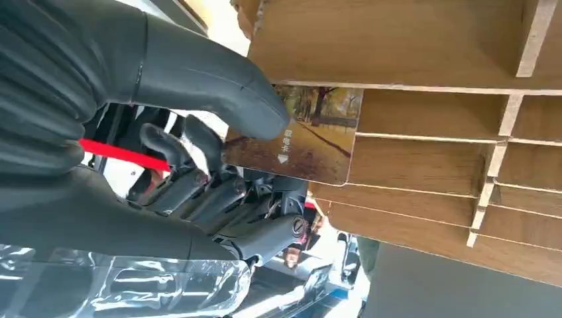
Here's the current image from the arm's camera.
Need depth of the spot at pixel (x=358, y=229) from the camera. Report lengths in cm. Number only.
22.8

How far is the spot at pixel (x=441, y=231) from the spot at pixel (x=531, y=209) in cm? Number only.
6.9

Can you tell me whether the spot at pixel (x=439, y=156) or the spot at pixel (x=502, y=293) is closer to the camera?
spot at pixel (x=439, y=156)

